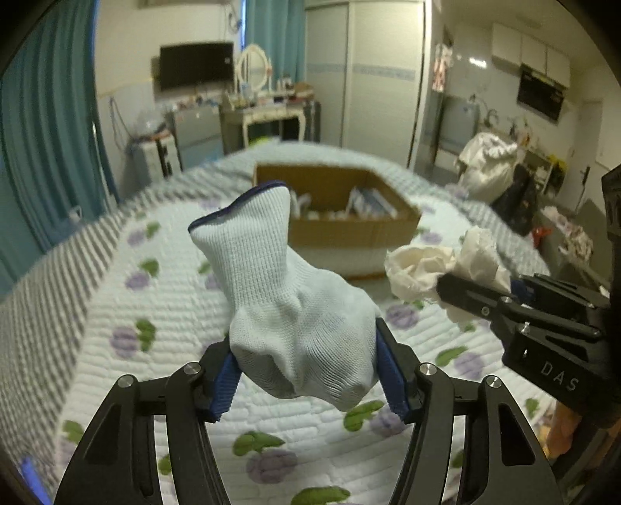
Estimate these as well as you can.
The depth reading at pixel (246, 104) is 179.8cm.
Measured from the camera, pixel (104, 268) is 30.3cm away.
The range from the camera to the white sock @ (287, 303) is 9.8cm.
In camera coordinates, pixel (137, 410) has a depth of 5.0cm.
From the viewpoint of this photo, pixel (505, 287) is 11.4cm away.
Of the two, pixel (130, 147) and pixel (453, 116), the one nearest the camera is pixel (130, 147).
